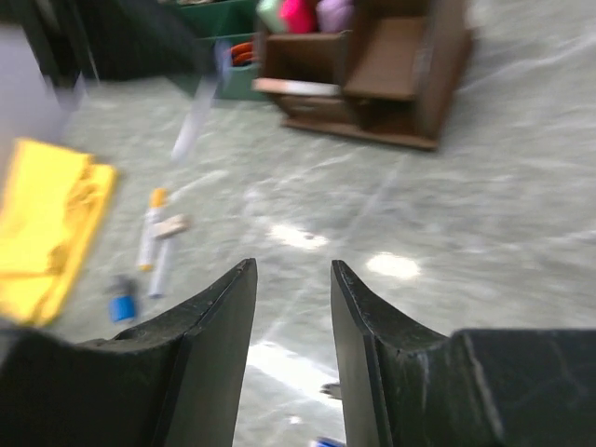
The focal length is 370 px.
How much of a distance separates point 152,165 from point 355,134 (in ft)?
1.137

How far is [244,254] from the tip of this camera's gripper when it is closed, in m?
0.309

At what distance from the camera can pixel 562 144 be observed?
0.328 m

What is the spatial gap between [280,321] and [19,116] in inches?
27.87

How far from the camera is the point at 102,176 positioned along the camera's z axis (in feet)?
1.980

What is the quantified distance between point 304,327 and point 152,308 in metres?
0.232

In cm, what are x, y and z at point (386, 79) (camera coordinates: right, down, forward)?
(7.3, -12.8, 32.8)

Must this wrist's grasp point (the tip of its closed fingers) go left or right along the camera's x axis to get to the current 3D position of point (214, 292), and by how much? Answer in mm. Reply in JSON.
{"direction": "left", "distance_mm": 20}

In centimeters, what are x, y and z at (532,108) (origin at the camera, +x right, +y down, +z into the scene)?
(21.9, -10.9, 34.9)

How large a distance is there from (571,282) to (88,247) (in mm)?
643

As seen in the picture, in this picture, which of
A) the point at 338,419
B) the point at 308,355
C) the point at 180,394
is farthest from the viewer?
the point at 308,355

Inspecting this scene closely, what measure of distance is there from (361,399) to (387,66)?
1.055 feet

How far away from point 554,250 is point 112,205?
23.83 inches

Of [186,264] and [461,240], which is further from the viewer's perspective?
[186,264]

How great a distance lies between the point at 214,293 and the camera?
0.104 metres

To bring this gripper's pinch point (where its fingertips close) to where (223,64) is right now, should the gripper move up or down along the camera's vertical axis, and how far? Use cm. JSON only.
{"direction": "up", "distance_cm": 13.0}

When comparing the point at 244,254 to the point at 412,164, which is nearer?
the point at 412,164

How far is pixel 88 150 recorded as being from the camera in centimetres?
68.3

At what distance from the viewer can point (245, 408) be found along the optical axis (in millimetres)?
391

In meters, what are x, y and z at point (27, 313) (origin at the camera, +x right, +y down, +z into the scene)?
(-0.442, 0.146, 0.577)

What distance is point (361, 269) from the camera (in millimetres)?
378

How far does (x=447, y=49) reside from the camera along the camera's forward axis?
0.336 m

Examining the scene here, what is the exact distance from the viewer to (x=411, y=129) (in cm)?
37.9

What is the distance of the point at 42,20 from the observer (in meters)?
0.195

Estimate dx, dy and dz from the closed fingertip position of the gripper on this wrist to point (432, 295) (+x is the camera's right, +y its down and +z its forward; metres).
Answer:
(0.124, 0.051, 0.191)

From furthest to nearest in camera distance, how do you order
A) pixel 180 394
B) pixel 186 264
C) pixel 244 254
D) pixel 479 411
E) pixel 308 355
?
pixel 186 264 → pixel 244 254 → pixel 308 355 → pixel 180 394 → pixel 479 411

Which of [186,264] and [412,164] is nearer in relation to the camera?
[412,164]
